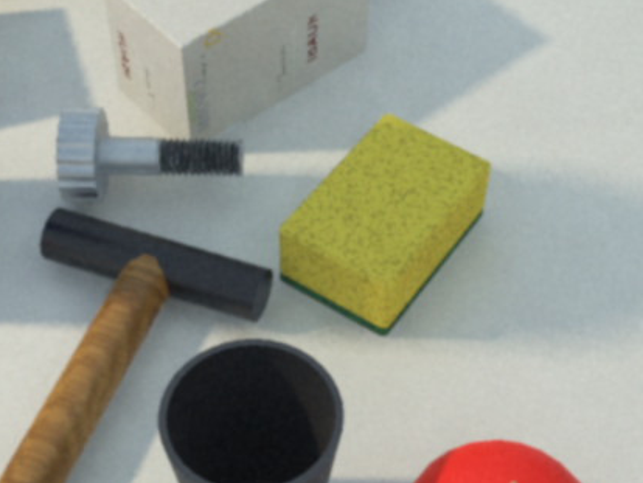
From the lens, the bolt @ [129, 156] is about 61.0 centimetres away.
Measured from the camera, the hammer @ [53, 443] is 51.3 centimetres away.
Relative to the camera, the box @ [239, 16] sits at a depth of 61.1 centimetres.
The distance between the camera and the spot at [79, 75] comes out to 69.2 centimetres.
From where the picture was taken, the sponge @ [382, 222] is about 57.2 centimetres away.
